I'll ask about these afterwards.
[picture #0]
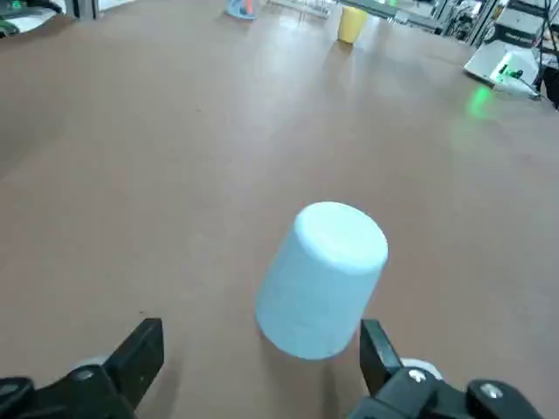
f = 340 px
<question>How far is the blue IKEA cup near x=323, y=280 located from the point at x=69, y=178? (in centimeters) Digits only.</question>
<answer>24</answer>
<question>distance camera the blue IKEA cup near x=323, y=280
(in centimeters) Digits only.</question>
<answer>19</answer>
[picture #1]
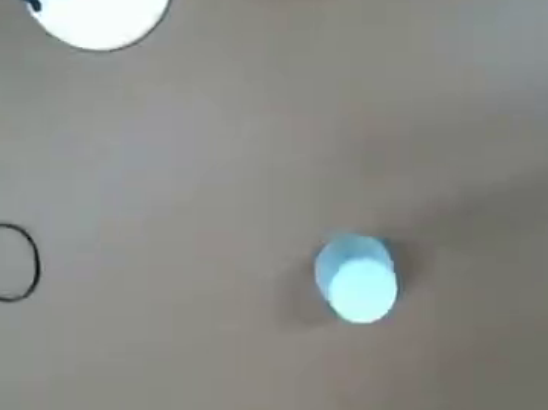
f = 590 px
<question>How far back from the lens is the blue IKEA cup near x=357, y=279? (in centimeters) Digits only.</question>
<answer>49</answer>
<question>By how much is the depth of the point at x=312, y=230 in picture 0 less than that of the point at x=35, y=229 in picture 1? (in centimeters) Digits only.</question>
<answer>39</answer>
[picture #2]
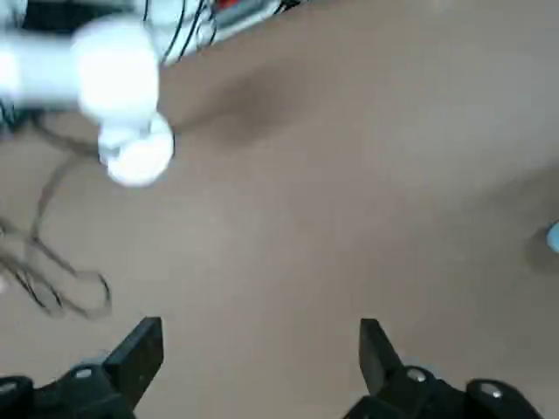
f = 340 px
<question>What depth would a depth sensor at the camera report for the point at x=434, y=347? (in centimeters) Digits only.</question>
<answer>59</answer>
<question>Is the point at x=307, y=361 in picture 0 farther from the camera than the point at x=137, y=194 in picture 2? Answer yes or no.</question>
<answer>no</answer>
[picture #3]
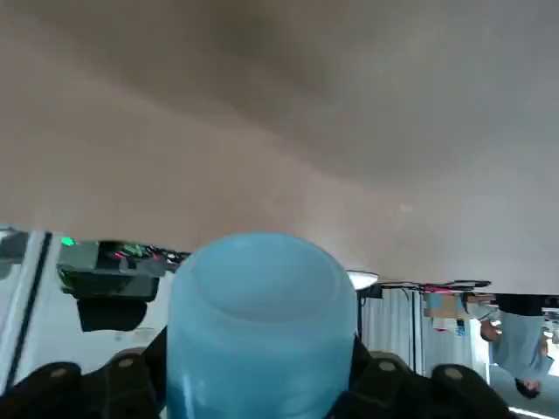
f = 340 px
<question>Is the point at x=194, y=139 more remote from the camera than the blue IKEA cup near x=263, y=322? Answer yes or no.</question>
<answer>yes</answer>
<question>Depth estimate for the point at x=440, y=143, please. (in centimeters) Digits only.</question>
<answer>16</answer>
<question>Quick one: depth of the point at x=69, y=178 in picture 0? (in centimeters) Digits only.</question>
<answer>29</answer>
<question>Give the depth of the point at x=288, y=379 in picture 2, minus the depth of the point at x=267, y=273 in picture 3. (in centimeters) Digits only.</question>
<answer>50</answer>
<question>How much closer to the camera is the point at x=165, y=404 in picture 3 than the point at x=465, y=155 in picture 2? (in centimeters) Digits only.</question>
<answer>46</answer>
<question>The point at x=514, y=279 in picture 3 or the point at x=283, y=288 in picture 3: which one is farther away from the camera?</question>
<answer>point at x=514, y=279 in picture 3</answer>
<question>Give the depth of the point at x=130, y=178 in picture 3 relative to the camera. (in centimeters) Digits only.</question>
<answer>24</answer>
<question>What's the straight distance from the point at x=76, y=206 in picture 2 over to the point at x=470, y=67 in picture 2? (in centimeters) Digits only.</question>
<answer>74</answer>
